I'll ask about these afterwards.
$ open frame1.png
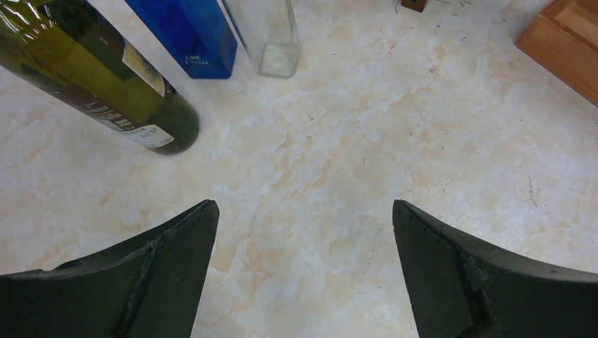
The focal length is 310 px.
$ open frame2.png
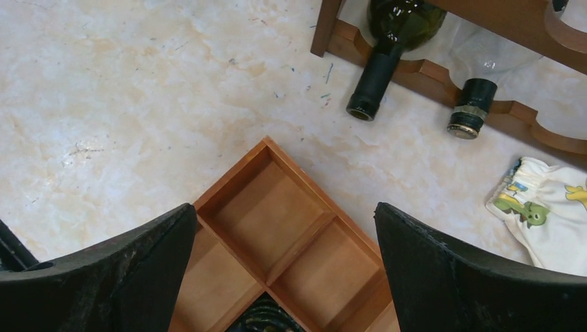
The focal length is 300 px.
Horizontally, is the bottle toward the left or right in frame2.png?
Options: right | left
right
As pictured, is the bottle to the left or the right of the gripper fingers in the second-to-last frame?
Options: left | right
left
